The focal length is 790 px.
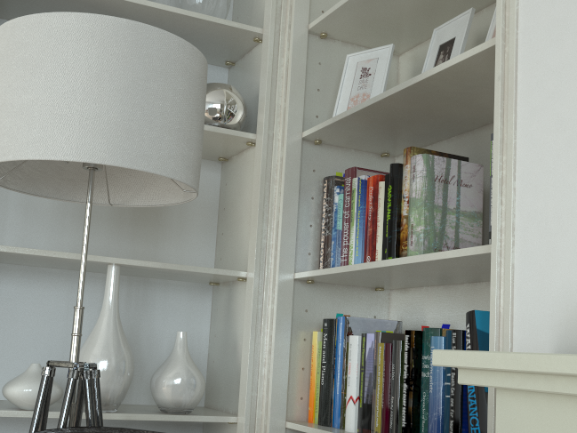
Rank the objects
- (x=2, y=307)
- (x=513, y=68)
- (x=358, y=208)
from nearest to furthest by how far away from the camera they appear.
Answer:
1. (x=513, y=68)
2. (x=358, y=208)
3. (x=2, y=307)

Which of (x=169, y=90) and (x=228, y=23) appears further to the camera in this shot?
(x=228, y=23)

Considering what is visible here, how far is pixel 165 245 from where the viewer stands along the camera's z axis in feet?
8.20

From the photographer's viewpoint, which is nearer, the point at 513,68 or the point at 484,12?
the point at 513,68

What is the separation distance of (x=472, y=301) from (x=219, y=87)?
94 cm

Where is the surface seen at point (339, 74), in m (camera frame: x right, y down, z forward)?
(0.15, -0.43, 2.39)

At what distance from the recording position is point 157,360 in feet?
8.01

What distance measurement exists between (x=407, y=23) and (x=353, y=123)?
37cm

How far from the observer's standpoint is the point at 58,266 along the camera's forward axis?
2260 mm

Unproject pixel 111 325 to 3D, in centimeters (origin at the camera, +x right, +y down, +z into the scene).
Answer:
(-47, 29, 208)

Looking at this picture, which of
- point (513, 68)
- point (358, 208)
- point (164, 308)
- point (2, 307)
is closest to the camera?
point (513, 68)

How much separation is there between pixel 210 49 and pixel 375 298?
0.94m

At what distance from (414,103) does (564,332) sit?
0.84 metres

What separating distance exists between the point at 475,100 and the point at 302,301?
739mm

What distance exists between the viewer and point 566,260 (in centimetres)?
125

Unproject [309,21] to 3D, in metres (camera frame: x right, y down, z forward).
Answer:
(0.06, -0.58, 2.37)

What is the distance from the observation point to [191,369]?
7.02ft

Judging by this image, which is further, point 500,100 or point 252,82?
point 252,82

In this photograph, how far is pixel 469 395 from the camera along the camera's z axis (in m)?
1.55

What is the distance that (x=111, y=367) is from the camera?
6.64 feet

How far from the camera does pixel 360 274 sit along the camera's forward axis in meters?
1.99

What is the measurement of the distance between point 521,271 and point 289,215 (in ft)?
3.19

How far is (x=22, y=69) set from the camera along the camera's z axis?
139 centimetres
